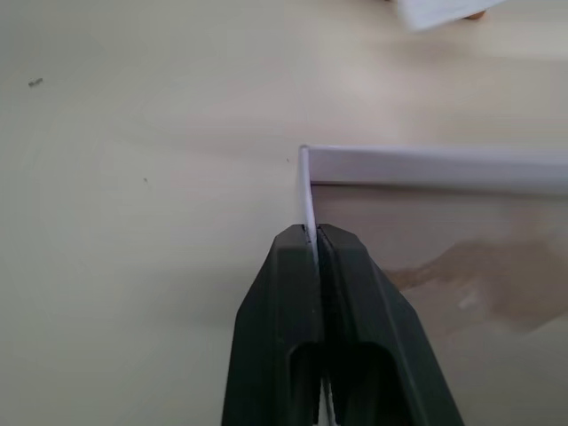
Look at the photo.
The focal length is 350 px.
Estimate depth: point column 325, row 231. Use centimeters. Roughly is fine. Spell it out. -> Nine centimetres
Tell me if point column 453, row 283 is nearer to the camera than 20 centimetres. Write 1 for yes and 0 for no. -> 1
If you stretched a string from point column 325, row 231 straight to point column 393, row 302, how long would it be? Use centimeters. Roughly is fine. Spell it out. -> Three centimetres
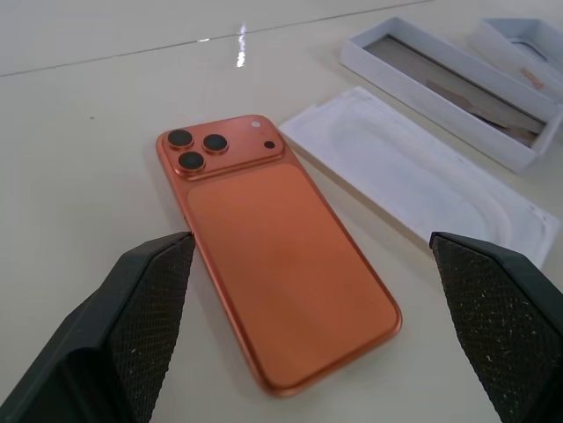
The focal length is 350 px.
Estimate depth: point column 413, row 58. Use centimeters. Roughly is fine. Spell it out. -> Thirty-four centimetres
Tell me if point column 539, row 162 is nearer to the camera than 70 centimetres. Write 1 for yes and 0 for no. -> 1
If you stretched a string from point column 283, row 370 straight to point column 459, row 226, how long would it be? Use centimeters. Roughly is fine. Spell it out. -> Fourteen centimetres
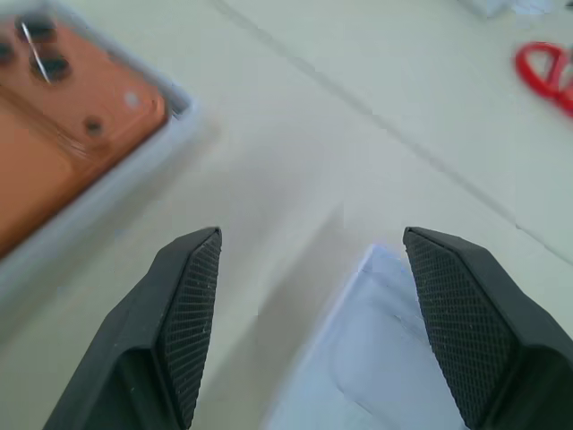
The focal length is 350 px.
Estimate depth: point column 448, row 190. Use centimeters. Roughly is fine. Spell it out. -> Twenty-one centimetres
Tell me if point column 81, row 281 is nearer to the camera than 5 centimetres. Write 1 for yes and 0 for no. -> 0
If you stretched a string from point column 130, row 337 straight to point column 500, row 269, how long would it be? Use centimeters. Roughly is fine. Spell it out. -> Seven centimetres
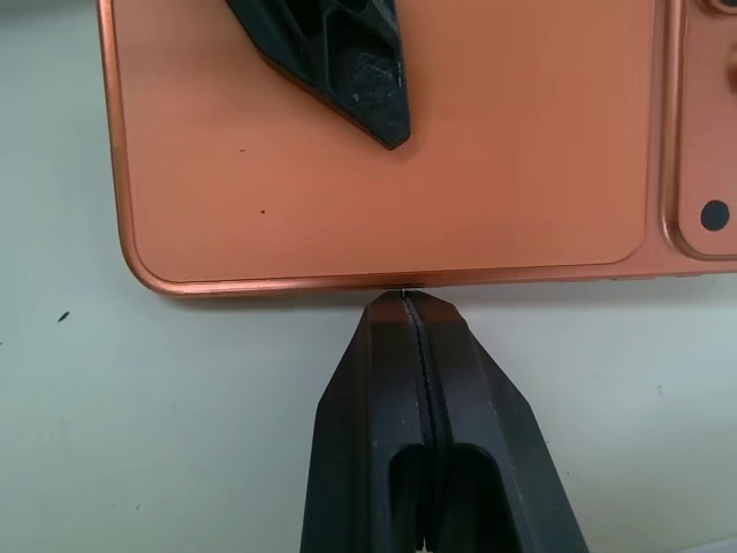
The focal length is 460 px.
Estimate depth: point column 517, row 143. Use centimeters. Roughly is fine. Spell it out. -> Nine centimetres
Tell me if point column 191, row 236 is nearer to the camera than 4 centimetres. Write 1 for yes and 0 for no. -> 0
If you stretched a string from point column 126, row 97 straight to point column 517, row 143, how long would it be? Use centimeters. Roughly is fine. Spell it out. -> Eight centimetres
